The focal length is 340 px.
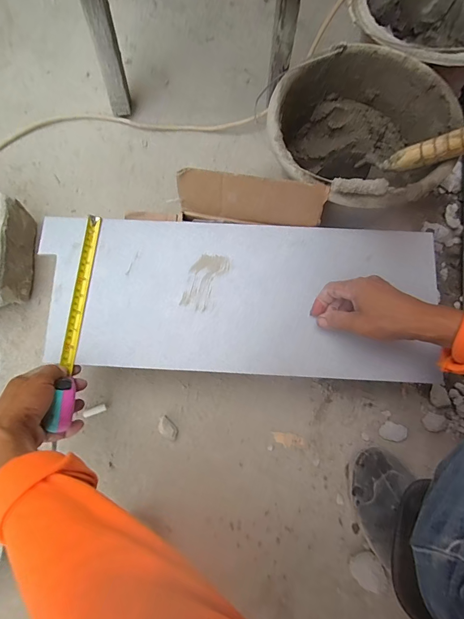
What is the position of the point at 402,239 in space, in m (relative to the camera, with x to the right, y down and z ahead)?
(0.257, -0.105, 0.512)

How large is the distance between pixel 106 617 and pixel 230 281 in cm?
38.2

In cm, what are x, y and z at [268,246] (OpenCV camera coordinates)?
(5.6, -9.5, 51.4)

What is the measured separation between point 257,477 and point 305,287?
30.9cm

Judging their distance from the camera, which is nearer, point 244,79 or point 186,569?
point 186,569

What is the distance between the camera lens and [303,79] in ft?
1.80

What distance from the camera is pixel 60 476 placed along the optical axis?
1.024ft

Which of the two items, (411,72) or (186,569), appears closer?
(186,569)

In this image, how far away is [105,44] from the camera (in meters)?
0.62

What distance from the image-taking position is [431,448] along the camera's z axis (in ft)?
1.81

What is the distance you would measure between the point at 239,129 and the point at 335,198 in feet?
1.19

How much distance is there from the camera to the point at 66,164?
2.345ft

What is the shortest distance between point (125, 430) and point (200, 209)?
14.79 inches

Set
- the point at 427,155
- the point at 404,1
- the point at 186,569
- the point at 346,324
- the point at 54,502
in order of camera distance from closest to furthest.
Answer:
1. the point at 186,569
2. the point at 54,502
3. the point at 346,324
4. the point at 427,155
5. the point at 404,1

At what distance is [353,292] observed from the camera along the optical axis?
430mm

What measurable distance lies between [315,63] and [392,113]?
17.3cm

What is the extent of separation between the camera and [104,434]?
21.76 inches

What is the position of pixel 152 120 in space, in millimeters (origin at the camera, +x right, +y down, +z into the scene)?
(-174, -417, 749)

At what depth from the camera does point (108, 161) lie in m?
0.72

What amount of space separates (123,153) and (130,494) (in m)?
0.66

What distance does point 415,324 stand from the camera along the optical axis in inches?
15.00

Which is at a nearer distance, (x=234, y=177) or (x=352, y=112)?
(x=234, y=177)

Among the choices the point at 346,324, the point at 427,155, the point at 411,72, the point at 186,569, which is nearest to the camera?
the point at 186,569
